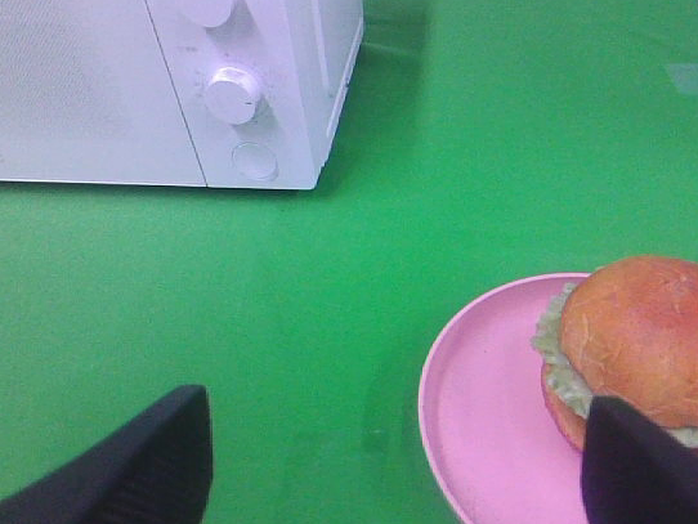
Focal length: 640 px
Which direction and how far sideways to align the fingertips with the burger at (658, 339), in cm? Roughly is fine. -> 12 cm to the right
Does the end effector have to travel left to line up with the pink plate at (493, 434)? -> no
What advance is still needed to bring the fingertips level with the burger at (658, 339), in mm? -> about 167 mm
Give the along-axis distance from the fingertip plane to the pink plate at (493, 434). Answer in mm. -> about 220 mm
